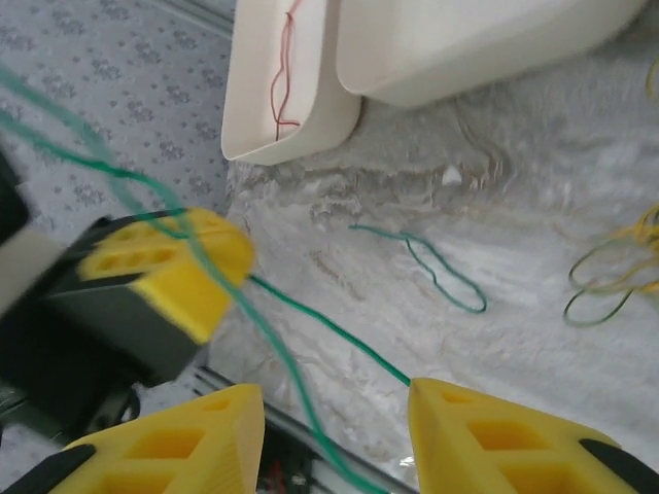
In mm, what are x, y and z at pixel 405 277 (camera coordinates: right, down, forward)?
(74, 30, 404)

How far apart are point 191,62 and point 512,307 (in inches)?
30.91

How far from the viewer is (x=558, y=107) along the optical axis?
0.303 meters

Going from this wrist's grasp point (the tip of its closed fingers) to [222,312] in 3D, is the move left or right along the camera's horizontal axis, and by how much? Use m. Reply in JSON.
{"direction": "left", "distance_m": 0.041}

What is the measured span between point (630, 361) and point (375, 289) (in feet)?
0.766

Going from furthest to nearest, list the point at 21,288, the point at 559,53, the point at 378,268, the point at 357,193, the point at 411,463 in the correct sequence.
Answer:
1. the point at 357,193
2. the point at 378,268
3. the point at 411,463
4. the point at 559,53
5. the point at 21,288

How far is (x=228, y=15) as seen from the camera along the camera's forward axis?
83.7 cm

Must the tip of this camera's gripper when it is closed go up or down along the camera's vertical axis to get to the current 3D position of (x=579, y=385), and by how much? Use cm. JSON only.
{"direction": "down", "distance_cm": 5.9}

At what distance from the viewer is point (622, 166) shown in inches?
10.45

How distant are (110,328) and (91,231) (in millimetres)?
54

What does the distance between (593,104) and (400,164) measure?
0.603 feet

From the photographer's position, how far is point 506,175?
33.1cm

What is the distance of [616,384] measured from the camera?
255mm

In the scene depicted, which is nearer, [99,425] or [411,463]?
[99,425]

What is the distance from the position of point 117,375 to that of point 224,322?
0.568 metres

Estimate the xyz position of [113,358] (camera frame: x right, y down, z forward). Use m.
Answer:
(-0.091, 0.047, 0.167)

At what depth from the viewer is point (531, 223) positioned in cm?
30.9

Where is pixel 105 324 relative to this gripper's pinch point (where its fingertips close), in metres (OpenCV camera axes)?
(-0.085, -0.007, 0.055)

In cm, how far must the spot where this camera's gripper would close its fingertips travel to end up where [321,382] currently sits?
41.7

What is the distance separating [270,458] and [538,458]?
543 millimetres

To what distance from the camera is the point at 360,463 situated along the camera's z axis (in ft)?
1.387

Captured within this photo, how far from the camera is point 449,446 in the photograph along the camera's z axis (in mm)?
64

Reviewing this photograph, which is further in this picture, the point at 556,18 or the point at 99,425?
the point at 556,18

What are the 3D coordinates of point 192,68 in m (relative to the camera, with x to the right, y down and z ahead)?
(-0.284, -0.367, 0.817)

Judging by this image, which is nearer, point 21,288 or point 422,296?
point 21,288

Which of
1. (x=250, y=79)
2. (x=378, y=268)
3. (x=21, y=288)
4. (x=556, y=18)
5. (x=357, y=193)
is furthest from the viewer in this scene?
(x=250, y=79)

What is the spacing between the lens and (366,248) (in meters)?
0.454
